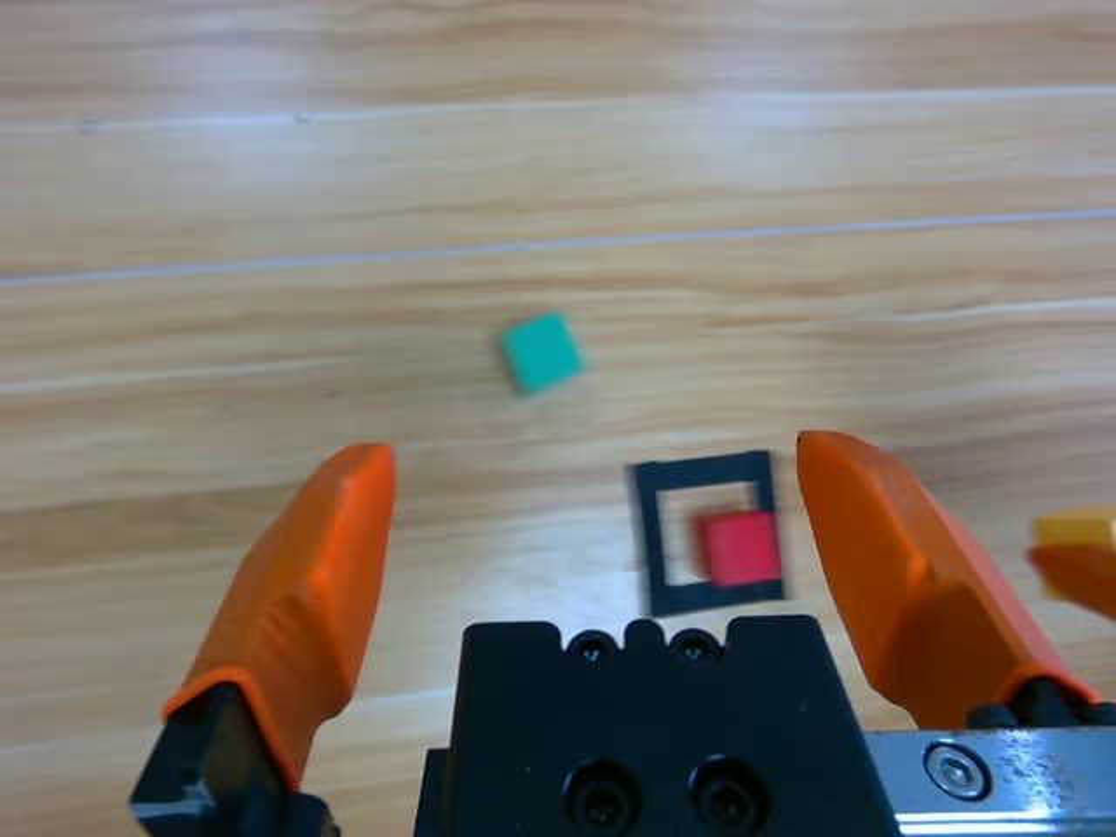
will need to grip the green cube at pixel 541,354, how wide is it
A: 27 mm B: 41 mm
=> B
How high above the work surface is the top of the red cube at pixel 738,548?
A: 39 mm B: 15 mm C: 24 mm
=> A
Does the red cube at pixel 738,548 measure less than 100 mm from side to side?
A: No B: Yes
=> B
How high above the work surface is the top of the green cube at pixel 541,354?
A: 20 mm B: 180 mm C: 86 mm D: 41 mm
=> D
